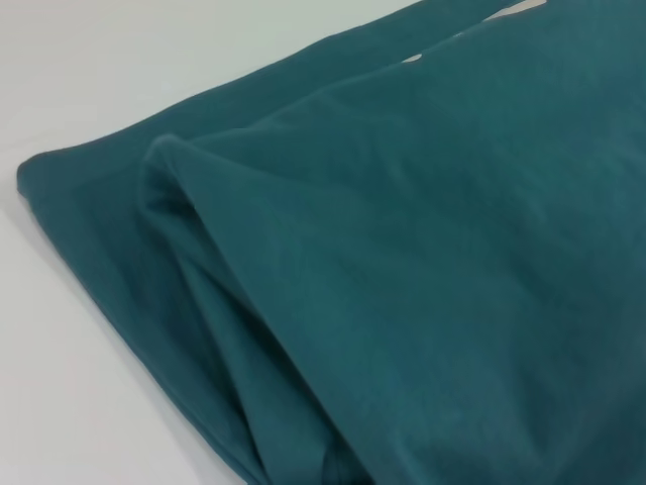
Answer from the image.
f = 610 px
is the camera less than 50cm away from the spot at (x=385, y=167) Yep
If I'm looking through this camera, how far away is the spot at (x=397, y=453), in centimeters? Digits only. 20.2
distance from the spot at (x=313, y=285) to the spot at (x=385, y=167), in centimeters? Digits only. 8.5
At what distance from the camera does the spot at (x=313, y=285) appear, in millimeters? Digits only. 236
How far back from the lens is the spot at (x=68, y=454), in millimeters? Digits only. 209
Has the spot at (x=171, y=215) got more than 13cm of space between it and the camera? Yep
